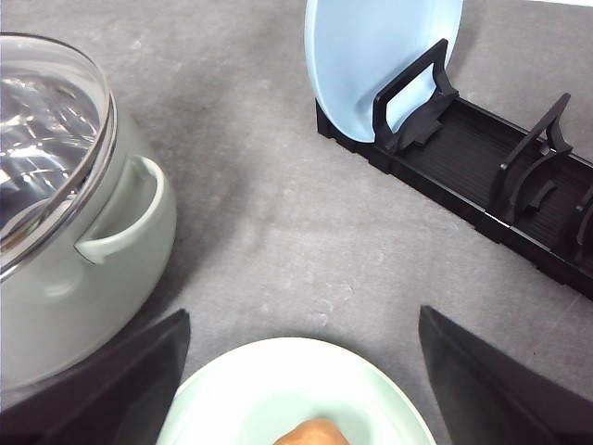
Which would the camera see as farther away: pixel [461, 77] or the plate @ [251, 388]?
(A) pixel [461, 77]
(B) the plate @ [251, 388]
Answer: A
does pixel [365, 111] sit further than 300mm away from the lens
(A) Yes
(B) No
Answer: A
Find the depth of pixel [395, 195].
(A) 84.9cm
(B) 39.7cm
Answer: B
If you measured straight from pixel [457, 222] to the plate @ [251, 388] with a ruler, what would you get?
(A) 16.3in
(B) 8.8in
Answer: B
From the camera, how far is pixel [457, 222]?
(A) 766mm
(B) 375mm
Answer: B
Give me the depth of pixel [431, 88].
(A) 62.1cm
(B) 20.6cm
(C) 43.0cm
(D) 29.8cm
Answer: C
